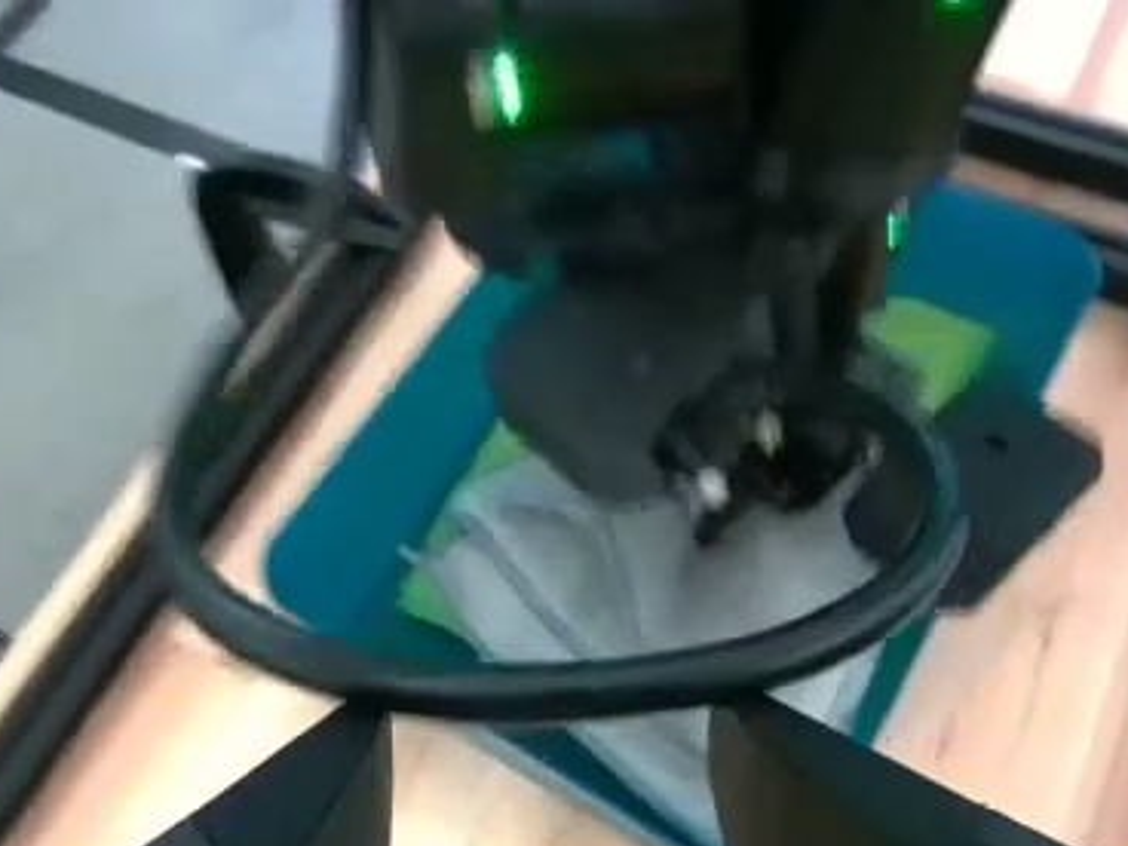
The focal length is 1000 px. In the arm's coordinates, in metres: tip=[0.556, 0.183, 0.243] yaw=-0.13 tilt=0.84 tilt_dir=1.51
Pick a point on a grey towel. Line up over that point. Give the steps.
Grey towel: pixel (577, 580)
Spot straight below the gripper: (545, 735)
Offset right in the image ≈ 0.016 m
Offset up in the image ≈ 0.114 m
Image right, in the arm's axes = (cos(yaw), sin(yaw)) = (cos(-0.13), sin(-0.13)) = (0.992, -0.130)
Image up, in the arm's axes = (-sin(yaw), cos(yaw)) = (0.130, 0.992)
Move = offset right × image right + offset up × image up = 0.016 × (0.992, -0.130) + 0.114 × (0.130, 0.992) = (0.031, 0.111) m
New position = tip + move = (0.556, 0.183) + (0.031, 0.111) = (0.587, 0.294) m
Distance to move = √(0.031² + 0.111²) = 0.115 m
Lined up before moving (within 0.02 m)? 0.115 ≥ 0.02, so no
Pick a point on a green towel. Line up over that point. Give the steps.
Green towel: pixel (939, 341)
Spot straight below the gripper: (545, 735)
Offset right in the image ≈ 0.160 m
Offset up in the image ≈ 0.218 m
Image right, in the arm's axes = (cos(yaw), sin(yaw)) = (cos(-0.13), sin(-0.13)) = (0.992, -0.130)
Image up, in the arm's axes = (-sin(yaw), cos(yaw)) = (0.130, 0.992)
Move = offset right × image right + offset up × image up = 0.160 × (0.992, -0.130) + 0.218 × (0.130, 0.992) = (0.187, 0.195) m
New position = tip + move = (0.556, 0.183) + (0.187, 0.195) = (0.743, 0.378) m
Distance to move = √(0.187² + 0.195²) = 0.270 m
Lined up before moving (within 0.02 m)? 0.270 ≥ 0.02, so no
